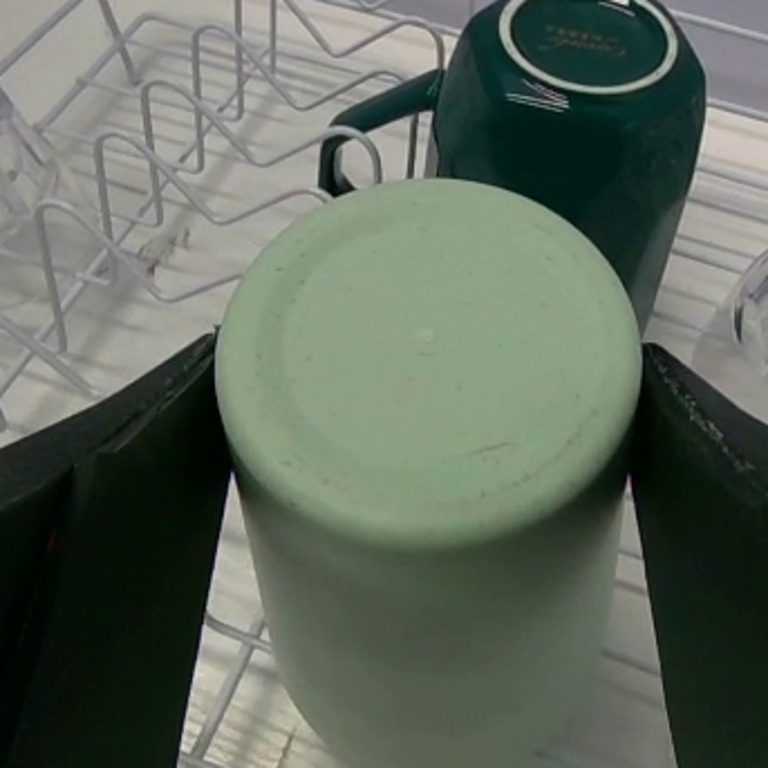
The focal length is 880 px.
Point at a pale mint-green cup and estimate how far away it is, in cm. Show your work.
Pixel: (426, 350)
Opposite edges: (238, 481), (623, 481)
Size in the image = 623 - 238 = 385 px
Physical size ≈ 5.2 cm
Depth = focal length * physical size / size in the image = 880 * 5.2 / 385 = 11.9 cm
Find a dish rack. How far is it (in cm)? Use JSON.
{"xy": [267, 25], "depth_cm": 43.5}
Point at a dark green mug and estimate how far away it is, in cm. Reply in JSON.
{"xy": [567, 101], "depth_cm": 21.1}
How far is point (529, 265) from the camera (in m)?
0.129
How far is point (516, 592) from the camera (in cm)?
11.6
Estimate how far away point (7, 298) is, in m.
0.324
